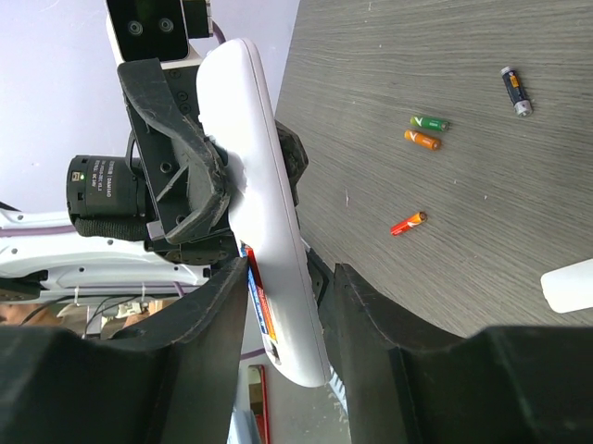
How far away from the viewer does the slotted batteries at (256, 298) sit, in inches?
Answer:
5.9
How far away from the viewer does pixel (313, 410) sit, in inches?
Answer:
19.8
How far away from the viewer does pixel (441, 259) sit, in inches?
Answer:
12.9
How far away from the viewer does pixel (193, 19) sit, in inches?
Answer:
8.9
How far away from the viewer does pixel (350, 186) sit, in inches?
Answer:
18.2
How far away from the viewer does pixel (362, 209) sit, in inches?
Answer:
17.2
